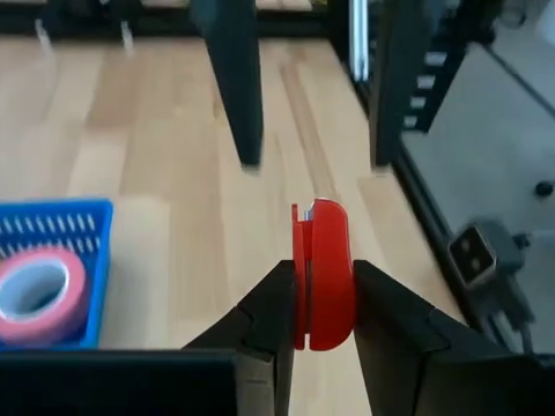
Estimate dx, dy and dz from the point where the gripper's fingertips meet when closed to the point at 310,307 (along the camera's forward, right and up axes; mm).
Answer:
(-10, -4, -6)

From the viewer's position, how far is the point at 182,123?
1.425ft

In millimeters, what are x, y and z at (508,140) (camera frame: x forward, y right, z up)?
(1900, 1196, 351)

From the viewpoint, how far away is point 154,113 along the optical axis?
441mm

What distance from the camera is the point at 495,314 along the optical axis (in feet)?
0.978

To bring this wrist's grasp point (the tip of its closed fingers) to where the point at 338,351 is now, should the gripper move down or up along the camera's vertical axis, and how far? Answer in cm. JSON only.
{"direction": "down", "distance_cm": 8.8}

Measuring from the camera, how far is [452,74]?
2.154 feet

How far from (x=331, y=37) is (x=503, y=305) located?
47.3cm

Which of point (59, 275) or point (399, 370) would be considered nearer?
point (399, 370)

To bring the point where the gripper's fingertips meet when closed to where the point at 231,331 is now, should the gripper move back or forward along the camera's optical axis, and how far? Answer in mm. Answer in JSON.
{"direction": "back", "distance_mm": 45}

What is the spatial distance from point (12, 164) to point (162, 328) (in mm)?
238

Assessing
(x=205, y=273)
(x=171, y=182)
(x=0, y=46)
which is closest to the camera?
(x=205, y=273)

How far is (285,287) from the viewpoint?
85 millimetres

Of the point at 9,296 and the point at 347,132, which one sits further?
the point at 347,132

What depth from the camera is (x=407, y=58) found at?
102 millimetres

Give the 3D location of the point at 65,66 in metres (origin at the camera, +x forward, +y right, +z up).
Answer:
(0.488, -0.274, 0.183)

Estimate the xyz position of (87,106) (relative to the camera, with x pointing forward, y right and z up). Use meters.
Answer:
(0.438, -0.220, 0.117)

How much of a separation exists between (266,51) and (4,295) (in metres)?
0.457

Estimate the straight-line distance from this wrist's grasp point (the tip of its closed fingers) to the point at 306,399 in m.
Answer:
0.184

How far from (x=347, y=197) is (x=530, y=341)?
7.72 inches

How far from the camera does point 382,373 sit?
0.074 meters

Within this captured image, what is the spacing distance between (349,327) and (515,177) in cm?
195.7

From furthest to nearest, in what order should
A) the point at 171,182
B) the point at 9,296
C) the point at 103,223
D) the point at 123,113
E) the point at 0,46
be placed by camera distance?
the point at 0,46, the point at 123,113, the point at 171,182, the point at 103,223, the point at 9,296

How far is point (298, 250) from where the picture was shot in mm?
101

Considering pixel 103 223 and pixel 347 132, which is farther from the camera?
pixel 347 132

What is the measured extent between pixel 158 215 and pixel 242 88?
0.262 m

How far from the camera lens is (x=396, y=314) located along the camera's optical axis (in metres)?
0.071
